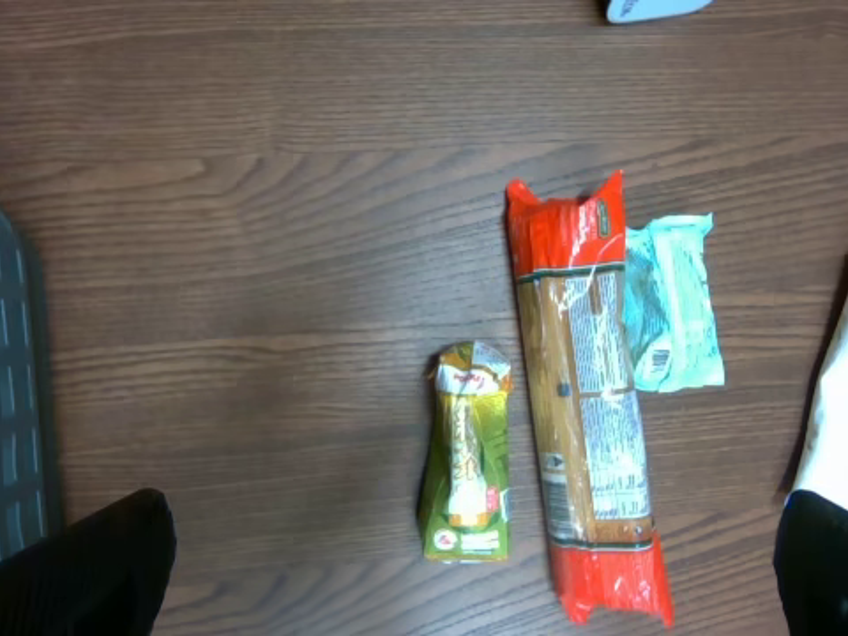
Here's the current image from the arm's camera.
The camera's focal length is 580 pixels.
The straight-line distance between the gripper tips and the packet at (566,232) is 30 centimeters.
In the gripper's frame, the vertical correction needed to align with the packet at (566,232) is 4 centimeters down.
